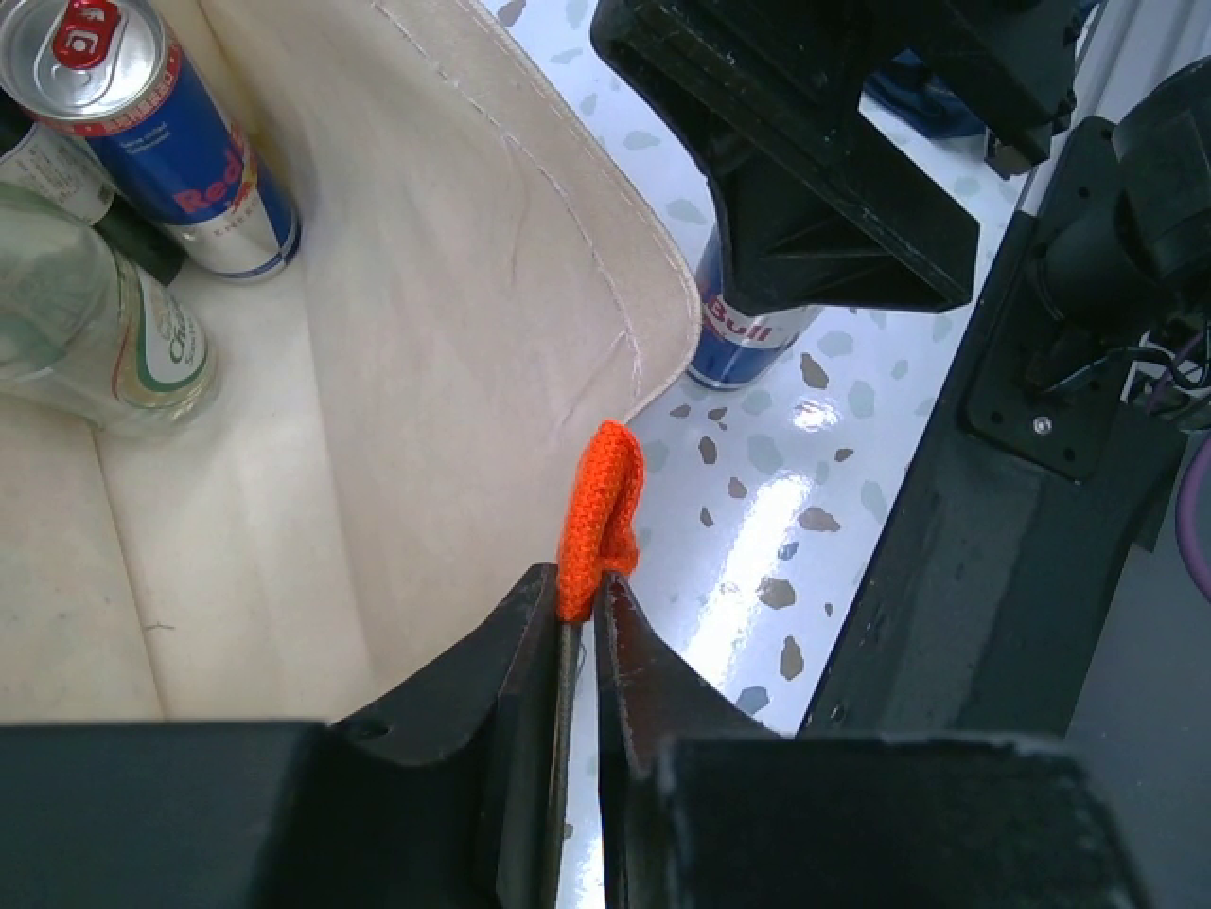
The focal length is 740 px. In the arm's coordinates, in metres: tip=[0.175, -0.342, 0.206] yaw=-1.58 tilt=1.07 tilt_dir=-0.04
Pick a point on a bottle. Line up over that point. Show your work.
Bottle: pixel (99, 345)
Going straight down, the gripper lands at: (572, 610)
Offset right in the image ≈ -0.167 m
Offset up in the image ≈ 0.087 m
Image right, in the arm's axes = (cos(yaw), sin(yaw)) = (cos(-1.58), sin(-1.58)) = (-0.009, -1.000)
Image up, in the arm's axes = (-sin(yaw), cos(yaw)) = (1.000, -0.009)
Move = offset right · image right + offset up · image up = -0.167 · (-0.009, -1.000) + 0.087 · (1.000, -0.009) = (0.089, 0.166) m
Target = tip + move = (0.175, -0.342) + (0.089, 0.166) = (0.264, -0.176) m
Distance to move = √(0.089² + 0.166²) = 0.188 m
Lined up to begin with (within 0.02 m)? 0.188 ≥ 0.02, so no
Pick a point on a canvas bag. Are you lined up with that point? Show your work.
Canvas bag: pixel (485, 298)
Going straight down, the gripper lands at: (572, 610)
Offset right in the image ≈ -0.029 m
Offset up in the image ≈ 0.091 m
Image right, in the arm's axes = (cos(yaw), sin(yaw)) = (cos(-1.58), sin(-1.58)) = (-0.009, -1.000)
Image up, in the arm's axes = (-sin(yaw), cos(yaw)) = (1.000, -0.009)
Move = offset right · image right + offset up · image up = -0.029 · (-0.009, -1.000) + 0.091 · (1.000, -0.009) = (0.091, 0.028) m
Target = tip + move = (0.175, -0.342) + (0.091, 0.028) = (0.266, -0.314) m
Distance to move = √(0.091² + 0.028²) = 0.095 m
Lined up (within 0.02 m)? 0.095 ≥ 0.02, so no
